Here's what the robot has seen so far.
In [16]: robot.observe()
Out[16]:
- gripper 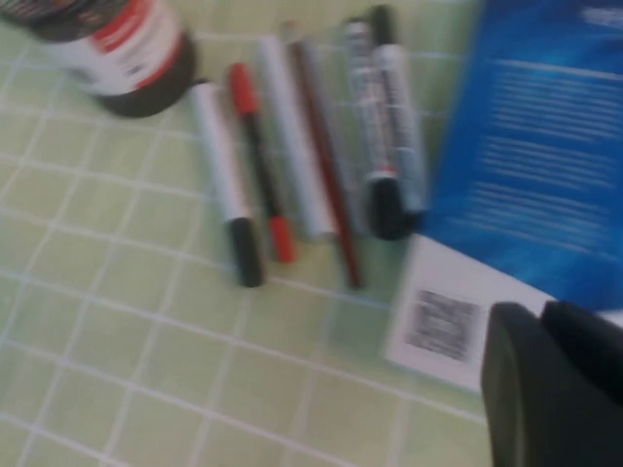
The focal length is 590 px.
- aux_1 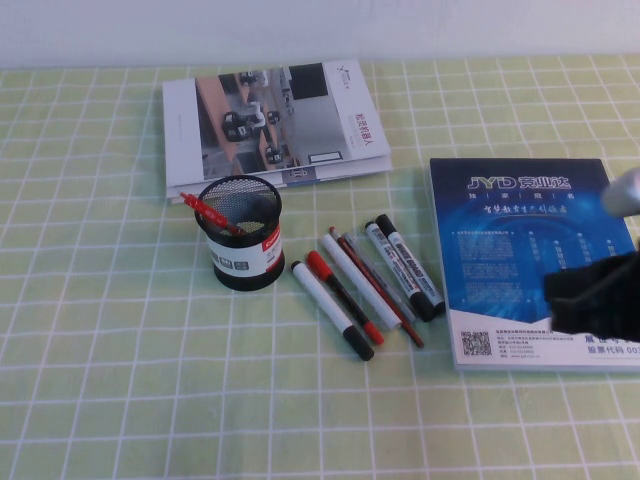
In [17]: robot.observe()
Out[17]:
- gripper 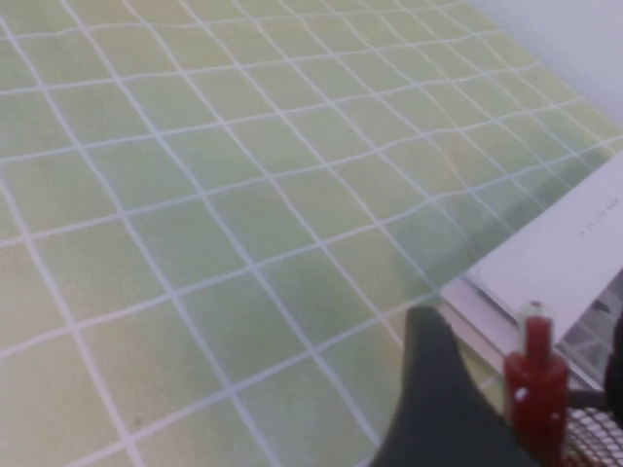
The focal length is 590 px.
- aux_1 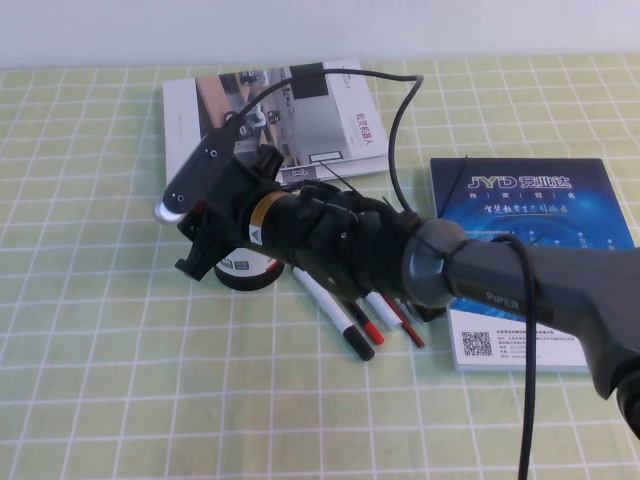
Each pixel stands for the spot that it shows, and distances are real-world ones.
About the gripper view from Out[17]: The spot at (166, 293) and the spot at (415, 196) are 16.1 cm apart.
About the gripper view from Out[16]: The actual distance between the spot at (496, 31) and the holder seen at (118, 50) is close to 21.2 cm.
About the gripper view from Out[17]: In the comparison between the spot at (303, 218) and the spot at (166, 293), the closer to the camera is the spot at (166, 293).
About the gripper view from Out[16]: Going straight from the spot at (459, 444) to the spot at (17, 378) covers 25.1 cm.
